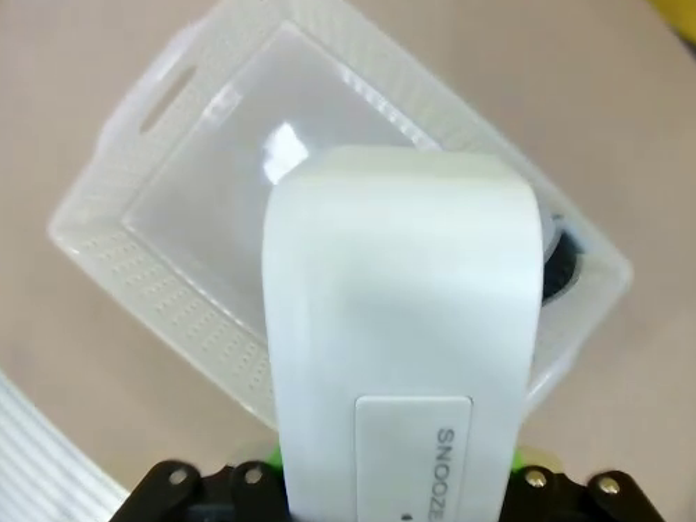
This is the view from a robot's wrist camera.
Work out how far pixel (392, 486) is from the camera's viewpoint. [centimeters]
roughly 8.9 cm
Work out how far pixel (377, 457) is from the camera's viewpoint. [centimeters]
roughly 8.6 cm
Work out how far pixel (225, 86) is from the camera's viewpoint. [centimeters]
roughly 32.4 cm
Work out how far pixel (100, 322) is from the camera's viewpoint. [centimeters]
roughly 34.6 cm
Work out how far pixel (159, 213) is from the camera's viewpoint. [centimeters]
roughly 33.5 cm
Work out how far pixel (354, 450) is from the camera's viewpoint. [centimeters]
roughly 8.6 cm
